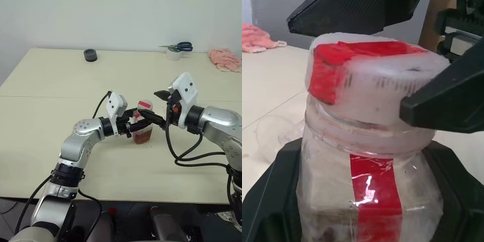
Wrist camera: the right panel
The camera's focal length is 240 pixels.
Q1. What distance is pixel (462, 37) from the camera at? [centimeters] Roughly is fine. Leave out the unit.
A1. 11

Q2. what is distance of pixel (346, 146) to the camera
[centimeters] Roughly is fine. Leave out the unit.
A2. 6

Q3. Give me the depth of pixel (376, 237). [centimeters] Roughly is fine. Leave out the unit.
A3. 6

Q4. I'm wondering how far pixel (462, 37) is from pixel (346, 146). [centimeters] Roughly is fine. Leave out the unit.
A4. 8

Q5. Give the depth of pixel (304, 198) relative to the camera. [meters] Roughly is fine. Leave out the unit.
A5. 0.06

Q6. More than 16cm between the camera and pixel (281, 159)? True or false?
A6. False

